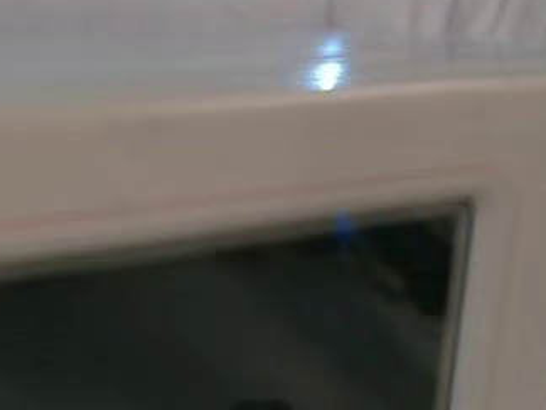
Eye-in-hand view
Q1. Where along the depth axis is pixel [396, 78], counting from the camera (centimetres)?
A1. Depth: 28.1 centimetres.

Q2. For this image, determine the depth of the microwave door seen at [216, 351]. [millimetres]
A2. 274 millimetres or so.

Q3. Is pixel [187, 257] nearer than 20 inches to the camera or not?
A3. Yes

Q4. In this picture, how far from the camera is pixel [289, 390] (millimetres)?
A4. Its depth is about 298 millimetres.

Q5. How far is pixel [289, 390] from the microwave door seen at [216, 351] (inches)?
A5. The distance is about 1.7 inches.

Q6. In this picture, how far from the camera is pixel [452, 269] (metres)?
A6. I'd estimate 0.318 metres.

